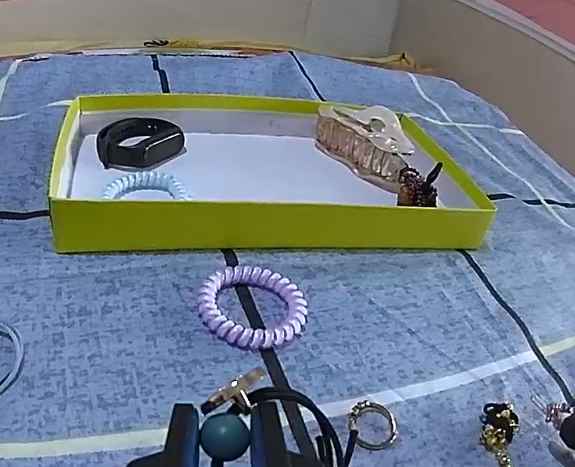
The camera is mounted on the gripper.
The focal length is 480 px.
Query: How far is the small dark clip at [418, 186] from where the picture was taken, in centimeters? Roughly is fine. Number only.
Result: 33
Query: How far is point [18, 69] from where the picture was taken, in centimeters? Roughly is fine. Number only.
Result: 44
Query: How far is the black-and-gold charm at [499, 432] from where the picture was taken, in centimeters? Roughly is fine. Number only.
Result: 19
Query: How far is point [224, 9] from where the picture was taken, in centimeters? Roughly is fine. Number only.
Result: 135
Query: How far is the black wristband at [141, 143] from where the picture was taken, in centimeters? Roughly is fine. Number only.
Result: 31
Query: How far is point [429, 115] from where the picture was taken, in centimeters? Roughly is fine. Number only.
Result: 54
